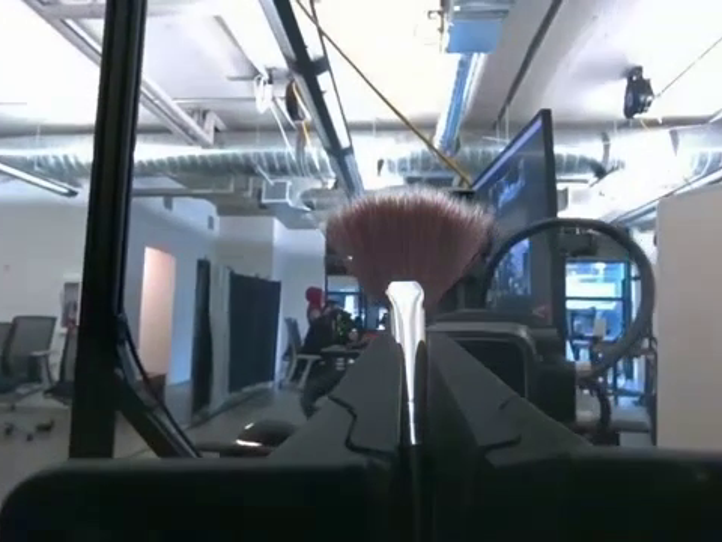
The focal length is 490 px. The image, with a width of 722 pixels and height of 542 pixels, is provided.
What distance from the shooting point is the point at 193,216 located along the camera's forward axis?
5.068 meters

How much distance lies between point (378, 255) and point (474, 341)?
0.077 metres

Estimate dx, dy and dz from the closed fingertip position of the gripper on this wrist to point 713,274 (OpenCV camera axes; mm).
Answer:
(265, -16, 269)

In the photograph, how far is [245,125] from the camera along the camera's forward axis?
447.1cm

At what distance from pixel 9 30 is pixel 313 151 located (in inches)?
91.45

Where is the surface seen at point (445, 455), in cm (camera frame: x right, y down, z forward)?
(1.3, 2.9, 7.7)

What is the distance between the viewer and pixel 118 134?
1.781 feet

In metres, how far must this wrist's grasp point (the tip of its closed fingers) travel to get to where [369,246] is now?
0.031

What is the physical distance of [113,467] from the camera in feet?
0.114

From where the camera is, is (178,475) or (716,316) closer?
(178,475)

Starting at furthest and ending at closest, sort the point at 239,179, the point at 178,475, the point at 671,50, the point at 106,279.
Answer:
the point at 239,179
the point at 671,50
the point at 106,279
the point at 178,475

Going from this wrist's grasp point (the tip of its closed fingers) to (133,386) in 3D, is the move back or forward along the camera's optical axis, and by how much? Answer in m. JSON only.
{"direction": "forward", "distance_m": 0.416}

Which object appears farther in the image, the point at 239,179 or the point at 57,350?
the point at 239,179

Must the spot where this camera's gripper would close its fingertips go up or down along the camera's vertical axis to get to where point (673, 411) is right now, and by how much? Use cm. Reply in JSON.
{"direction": "down", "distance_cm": 9.6}

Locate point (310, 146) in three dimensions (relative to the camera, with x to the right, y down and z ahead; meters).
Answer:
(-0.458, -1.129, 4.450)

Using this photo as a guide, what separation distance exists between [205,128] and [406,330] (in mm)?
4579

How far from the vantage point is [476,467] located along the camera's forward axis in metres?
0.064

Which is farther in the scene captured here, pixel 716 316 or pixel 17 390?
pixel 17 390

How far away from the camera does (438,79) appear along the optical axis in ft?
11.529

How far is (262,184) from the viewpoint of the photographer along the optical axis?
5.076 m

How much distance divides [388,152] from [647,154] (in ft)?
7.574

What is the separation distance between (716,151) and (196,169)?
4.704 m

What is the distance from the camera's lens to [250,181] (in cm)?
506.8

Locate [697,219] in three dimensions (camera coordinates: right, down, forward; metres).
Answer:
(0.271, -0.042, 0.391)

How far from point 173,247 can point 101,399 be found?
4.779 meters

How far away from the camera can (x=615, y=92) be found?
380.0cm

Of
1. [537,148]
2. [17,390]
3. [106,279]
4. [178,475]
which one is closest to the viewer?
[178,475]
